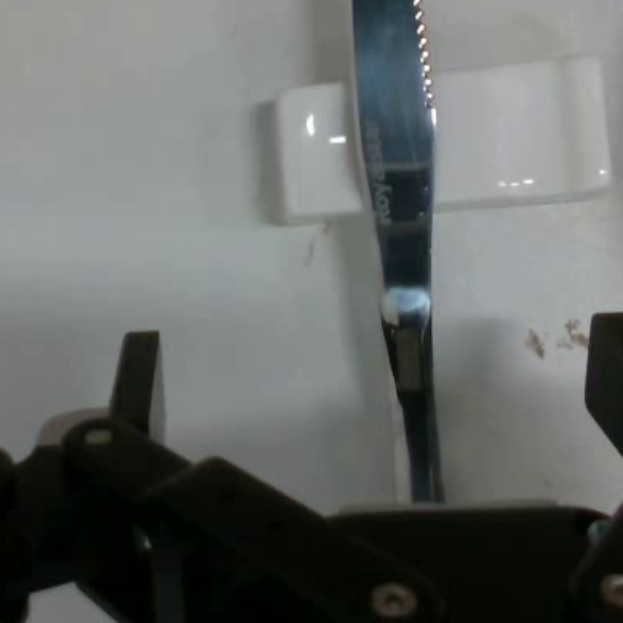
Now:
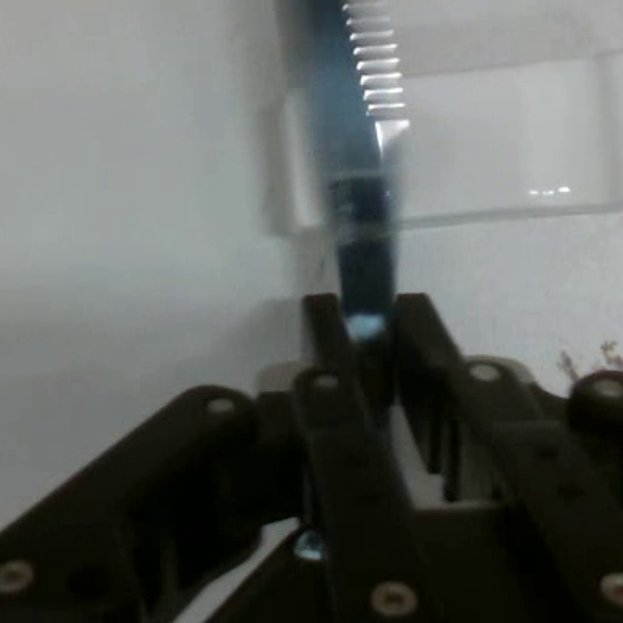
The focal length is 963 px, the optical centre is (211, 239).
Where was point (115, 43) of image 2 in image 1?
[120, 48]
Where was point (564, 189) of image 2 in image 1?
[529, 181]
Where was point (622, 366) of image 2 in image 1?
[584, 343]
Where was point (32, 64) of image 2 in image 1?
[44, 68]
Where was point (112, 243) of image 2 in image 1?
[118, 233]
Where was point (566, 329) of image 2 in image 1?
[533, 309]
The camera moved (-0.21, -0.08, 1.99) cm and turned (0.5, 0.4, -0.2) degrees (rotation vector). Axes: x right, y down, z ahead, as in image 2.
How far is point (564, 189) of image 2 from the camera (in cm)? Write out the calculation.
In image 1: (529, 181)
Lens distortion: small
Corrected for the turn = (529, 181) rotated by (-0.5, -0.4, 0.2) degrees = (522, 191)
Shift in x = 522 - 564 = -42 px
Pixels from centre = 522 - 211 = 311 px
Depth = (focal length · move right - pixels from centre · move ahead) / shift = (963 · (-0.21) - 311 · 1.99) / (-42) = (-202.23 - 618.89) / (-42) = -821.12 / (-42) = 19.6 cm
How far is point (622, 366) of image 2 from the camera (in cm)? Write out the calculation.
In image 1: (584, 343)
Lens distortion: small
Corrected for the turn = (584, 343) rotated by (-0.5, -0.4, 0.2) degrees = (576, 353)
Shift in x = 576 - 622 = -46 px
Pixels from centre = 576 - 211 = 365 px
Depth = (focal length · move right - pixels from centre · move ahead) / shift = (963 · (-0.21) - 365 · 1.99) / (-46) = (-202.23 - 726.35) / (-46) = -928.58 / (-46) = 20.2 cm
